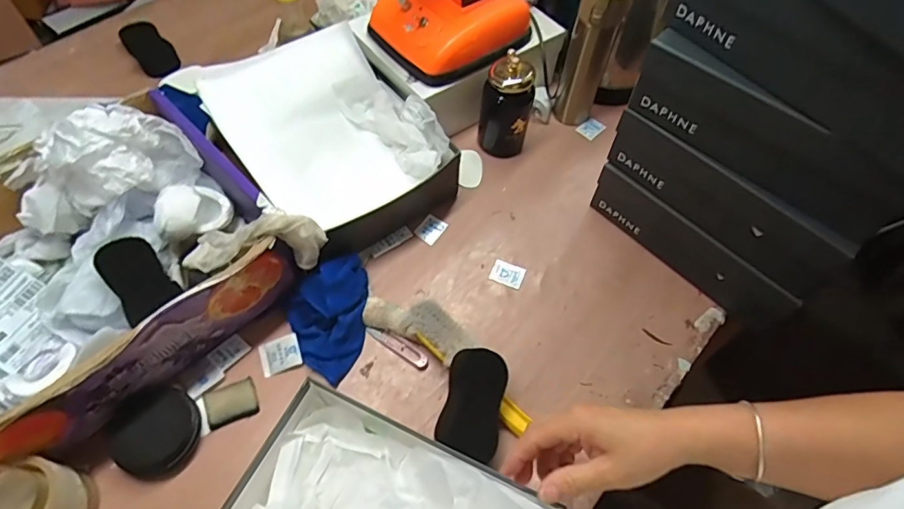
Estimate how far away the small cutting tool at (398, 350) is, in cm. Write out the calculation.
Opposite edges: (368, 327), (427, 366)
Real size across the view ≈ 9.3 cm
Size in the image = √((427 − 368)² + (366 − 327)²) = 71 px
Focal length ≈ 520 px
Depth = focal length × real size ÷ size in the image = 520 × 9.3 ÷ 71 = 68.1 cm
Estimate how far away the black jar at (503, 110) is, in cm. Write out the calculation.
Opposite edges: (514, 50), (498, 158)
Real size across the view ≈ 16.7 cm
Size in the image = √((514 − 498)² + (158 − 50)²) = 109 px
Depth = focal length × real size ÷ size in the image = 520 × 16.7 ÷ 109 = 79.7 cm
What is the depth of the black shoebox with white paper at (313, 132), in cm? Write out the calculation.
Opposite edges: (255, 56), (400, 226)
Real size across the view ≈ 33.6 cm
Size in the image = √((400 − 255)² + (226 − 56)²) = 223 px
Depth = focal length × real size ÷ size in the image = 520 × 33.6 ÷ 223 = 78.3 cm
